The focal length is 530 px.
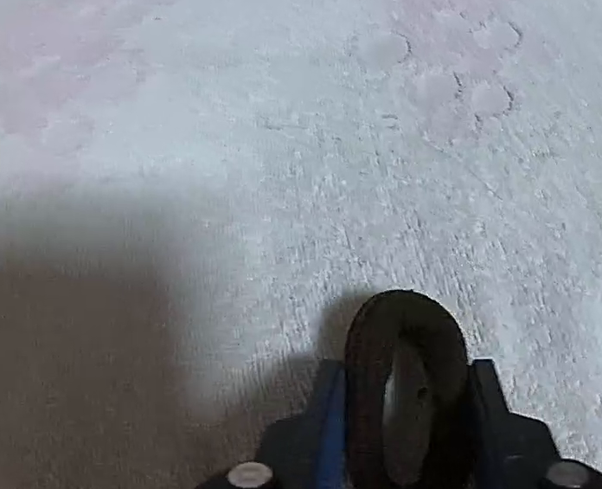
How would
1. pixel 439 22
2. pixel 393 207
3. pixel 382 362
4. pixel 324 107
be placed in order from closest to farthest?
pixel 382 362 < pixel 393 207 < pixel 324 107 < pixel 439 22

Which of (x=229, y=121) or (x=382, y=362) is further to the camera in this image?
(x=229, y=121)

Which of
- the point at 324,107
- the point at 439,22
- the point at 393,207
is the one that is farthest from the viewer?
the point at 439,22

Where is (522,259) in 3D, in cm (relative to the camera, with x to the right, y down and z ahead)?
(6.3, 0.4, 14.1)

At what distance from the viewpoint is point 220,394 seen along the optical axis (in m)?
0.127

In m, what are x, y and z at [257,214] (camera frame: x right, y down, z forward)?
(-0.013, -0.009, 0.154)

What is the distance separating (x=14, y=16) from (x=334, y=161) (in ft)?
0.616

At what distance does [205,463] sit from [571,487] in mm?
82

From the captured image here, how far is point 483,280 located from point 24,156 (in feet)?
0.515

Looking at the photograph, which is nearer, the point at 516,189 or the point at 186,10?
the point at 516,189

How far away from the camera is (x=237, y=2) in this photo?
20.9 cm

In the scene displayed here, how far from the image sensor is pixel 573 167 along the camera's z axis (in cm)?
15.8

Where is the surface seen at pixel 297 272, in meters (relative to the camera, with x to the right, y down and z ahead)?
(-0.001, 0.007, 0.144)

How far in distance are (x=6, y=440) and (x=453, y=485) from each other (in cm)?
11.3

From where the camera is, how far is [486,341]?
0.425 ft

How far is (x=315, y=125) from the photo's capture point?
0.170 m

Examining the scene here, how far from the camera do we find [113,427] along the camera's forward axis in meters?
0.122

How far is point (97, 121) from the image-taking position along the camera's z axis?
6.92 inches

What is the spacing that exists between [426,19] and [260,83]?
0.076 metres

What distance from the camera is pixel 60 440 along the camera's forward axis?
0.393 ft

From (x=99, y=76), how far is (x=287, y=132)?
8.2 cm

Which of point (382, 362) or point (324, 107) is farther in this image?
point (324, 107)

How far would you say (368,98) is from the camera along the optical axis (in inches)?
6.95
